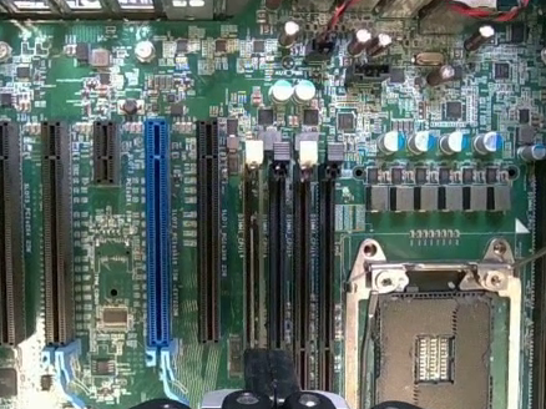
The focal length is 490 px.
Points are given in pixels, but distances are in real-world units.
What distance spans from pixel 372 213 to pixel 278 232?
41mm

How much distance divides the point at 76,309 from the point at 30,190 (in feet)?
0.177

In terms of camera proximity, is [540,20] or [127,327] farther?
[540,20]

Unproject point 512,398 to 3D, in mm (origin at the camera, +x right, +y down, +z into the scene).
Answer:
(105, 85, 220)

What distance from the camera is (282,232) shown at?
0.207m

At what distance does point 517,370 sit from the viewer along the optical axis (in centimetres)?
22.1

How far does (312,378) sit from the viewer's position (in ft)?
0.680

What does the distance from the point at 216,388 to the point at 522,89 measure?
7.26 inches

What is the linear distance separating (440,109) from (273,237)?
0.296 feet

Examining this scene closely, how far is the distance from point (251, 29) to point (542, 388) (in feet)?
0.657

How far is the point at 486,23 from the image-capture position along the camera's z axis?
21.9cm

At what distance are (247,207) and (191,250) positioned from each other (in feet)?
0.097

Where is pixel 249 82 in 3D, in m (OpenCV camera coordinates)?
(-0.010, -0.051, 0.208)

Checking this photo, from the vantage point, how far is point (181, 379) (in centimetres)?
20.4

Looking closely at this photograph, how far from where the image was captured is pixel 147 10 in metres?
0.196

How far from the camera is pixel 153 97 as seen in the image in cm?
20.3

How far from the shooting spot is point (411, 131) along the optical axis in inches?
8.51

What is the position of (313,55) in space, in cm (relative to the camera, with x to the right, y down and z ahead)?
(1.6, -6.0, 20.1)

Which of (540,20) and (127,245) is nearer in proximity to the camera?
(127,245)

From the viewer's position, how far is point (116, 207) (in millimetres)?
201

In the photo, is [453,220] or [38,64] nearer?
[38,64]
